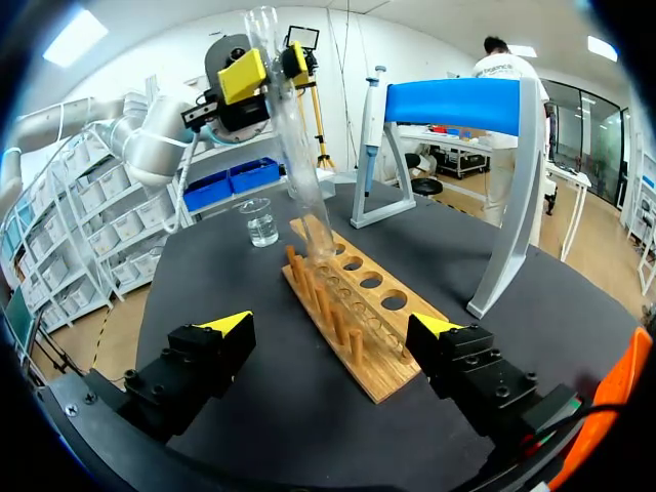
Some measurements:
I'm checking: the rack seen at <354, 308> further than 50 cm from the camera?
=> nope
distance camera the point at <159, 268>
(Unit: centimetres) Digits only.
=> 41
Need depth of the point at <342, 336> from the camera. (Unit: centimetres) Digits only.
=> 20
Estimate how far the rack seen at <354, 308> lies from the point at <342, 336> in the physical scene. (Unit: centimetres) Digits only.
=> 5
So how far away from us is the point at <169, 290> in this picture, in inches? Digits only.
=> 13
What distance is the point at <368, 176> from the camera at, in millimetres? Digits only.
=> 352
